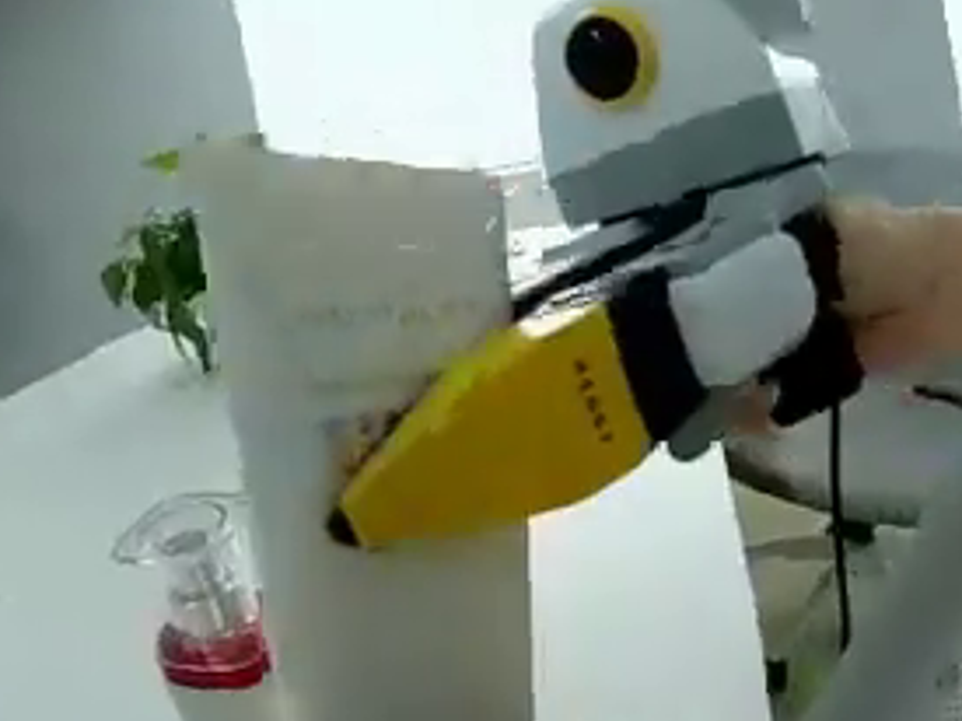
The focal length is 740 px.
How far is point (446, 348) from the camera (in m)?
0.108
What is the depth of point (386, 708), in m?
0.109
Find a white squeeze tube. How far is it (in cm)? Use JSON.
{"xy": [355, 271], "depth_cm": 10.1}
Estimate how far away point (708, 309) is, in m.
0.114
